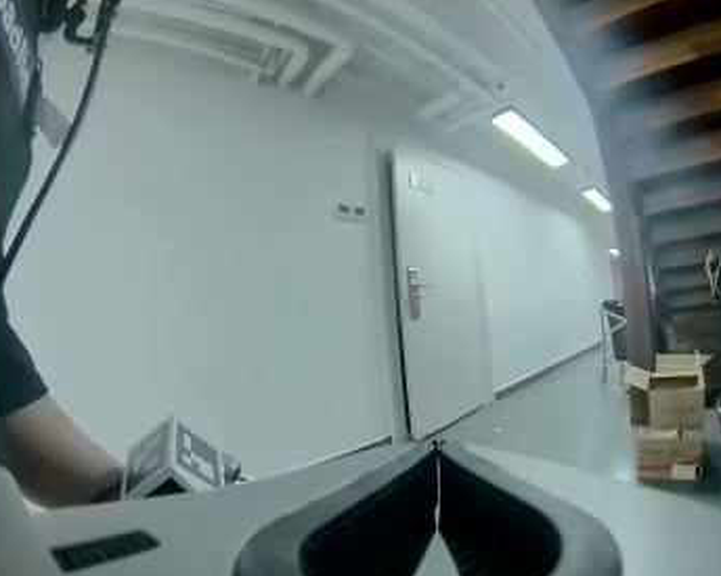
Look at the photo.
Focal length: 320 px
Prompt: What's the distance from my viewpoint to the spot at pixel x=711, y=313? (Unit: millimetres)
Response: Roughly 1489mm

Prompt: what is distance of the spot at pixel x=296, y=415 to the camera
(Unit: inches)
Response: Roughly 62.3in

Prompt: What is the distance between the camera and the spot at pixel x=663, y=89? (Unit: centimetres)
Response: Roughly 85.7cm

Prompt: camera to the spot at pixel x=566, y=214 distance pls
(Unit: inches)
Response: Roughly 142.8in

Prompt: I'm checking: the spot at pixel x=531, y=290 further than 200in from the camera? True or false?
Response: False

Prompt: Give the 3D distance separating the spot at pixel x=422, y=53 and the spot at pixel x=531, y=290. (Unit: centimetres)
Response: Roughly 240.5cm

